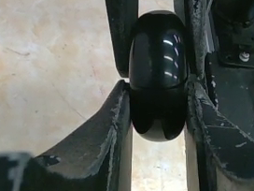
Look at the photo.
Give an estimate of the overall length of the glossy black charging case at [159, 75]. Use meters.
Probably 0.046 meters.
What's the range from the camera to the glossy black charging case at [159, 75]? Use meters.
The depth is 0.121 meters.
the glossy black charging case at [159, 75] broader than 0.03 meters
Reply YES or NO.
NO
